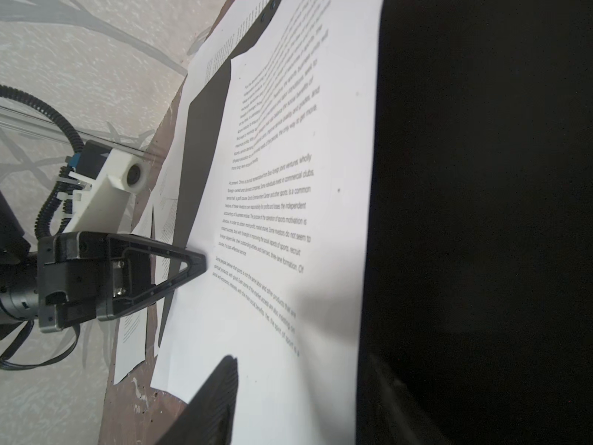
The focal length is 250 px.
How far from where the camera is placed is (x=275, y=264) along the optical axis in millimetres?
145

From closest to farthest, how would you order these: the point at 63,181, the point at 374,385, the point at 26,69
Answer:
the point at 374,385 < the point at 63,181 < the point at 26,69

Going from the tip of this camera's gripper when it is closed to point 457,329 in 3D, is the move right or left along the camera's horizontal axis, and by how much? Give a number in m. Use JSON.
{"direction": "right", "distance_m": 0.051}

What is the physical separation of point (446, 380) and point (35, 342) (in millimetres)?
856

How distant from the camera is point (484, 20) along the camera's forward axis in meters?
0.09

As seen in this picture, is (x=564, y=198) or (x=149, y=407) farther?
(x=149, y=407)

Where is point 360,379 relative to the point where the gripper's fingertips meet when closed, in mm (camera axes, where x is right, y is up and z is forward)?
(25, -7, 5)

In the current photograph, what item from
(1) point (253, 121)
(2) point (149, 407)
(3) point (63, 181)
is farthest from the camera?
(2) point (149, 407)

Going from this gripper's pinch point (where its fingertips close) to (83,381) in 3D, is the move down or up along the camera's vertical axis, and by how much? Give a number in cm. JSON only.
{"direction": "down", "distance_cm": 32.0}

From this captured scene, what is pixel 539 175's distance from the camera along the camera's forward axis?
0.07 meters

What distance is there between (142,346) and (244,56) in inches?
15.67

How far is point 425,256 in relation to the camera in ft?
0.29

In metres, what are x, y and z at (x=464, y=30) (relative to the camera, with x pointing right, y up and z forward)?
(0.061, 0.065, 0.090)

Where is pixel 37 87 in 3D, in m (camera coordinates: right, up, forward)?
(-0.538, 0.263, 0.527)

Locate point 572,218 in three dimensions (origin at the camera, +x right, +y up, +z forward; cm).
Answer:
(7.0, 0.1, 6.3)

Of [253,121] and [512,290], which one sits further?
[253,121]

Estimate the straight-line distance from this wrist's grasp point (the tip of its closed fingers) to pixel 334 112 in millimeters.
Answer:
99

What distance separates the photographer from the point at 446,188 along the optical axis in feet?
0.29

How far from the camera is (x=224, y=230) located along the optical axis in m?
0.21

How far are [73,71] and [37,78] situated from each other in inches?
3.38

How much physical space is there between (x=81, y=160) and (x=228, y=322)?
186 mm

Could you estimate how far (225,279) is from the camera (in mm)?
197

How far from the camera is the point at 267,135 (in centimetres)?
17.4

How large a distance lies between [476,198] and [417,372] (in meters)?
0.06

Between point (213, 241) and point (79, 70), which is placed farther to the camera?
point (79, 70)

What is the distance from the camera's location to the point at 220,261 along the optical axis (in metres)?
0.21

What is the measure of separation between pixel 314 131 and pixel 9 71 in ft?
2.33
